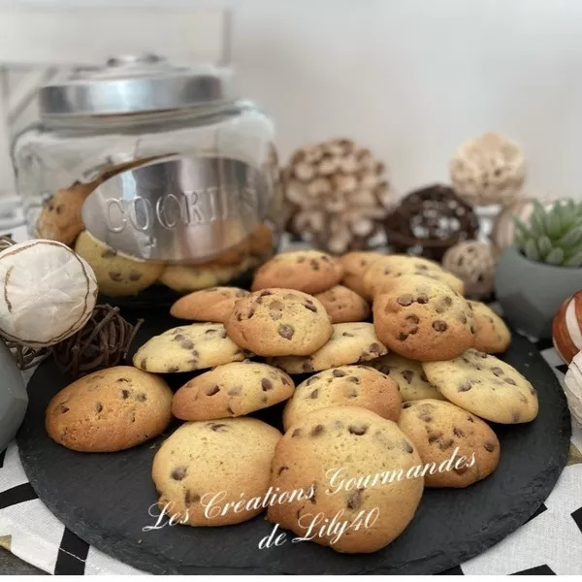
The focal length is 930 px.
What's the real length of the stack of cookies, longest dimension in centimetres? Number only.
26.8
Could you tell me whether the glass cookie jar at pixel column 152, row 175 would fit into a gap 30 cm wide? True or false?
True.
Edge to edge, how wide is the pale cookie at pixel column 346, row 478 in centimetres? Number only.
7.0
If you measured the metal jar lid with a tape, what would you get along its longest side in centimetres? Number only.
12.9
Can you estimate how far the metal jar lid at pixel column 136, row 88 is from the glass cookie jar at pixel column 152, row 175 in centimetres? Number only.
5.8
